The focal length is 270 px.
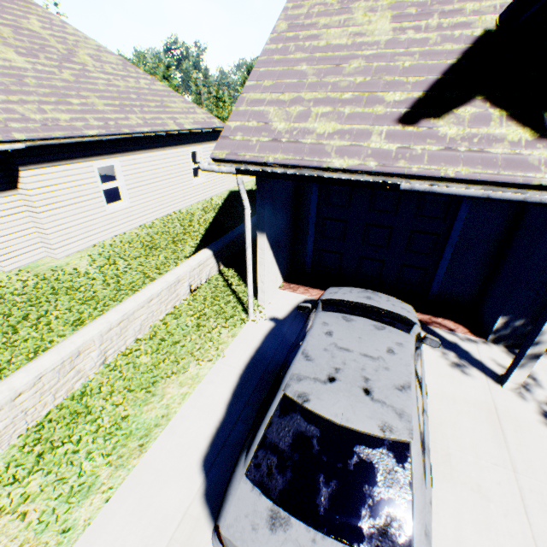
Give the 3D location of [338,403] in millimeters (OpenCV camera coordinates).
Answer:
(663, 1322, 2773)

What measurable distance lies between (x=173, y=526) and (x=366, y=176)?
5.05 meters

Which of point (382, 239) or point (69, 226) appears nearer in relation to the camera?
point (382, 239)

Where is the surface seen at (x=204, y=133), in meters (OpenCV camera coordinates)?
(-3.49, -7.09, 13.87)

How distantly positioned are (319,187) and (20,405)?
23.0 feet

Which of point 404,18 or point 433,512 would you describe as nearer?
point 433,512

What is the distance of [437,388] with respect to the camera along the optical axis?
4785 mm

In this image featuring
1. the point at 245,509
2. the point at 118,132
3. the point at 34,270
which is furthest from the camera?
the point at 118,132

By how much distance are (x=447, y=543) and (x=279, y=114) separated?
622 centimetres

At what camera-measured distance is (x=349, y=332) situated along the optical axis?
364 centimetres

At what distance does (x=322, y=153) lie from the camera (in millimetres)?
4125

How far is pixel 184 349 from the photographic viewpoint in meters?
5.50

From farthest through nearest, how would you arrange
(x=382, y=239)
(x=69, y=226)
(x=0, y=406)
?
(x=69, y=226), (x=382, y=239), (x=0, y=406)

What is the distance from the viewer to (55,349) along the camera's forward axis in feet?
14.3

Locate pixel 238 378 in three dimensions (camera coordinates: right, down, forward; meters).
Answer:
(-0.64, 1.88, 4.91)

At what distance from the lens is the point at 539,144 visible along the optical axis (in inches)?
132

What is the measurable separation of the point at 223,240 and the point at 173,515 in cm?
629

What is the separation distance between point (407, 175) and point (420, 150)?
41cm

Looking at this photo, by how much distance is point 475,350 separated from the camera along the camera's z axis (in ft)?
18.3

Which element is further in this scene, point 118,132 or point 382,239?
point 118,132

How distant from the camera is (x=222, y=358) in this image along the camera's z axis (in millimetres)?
5301

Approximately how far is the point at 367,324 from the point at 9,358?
654cm

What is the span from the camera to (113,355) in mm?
5242
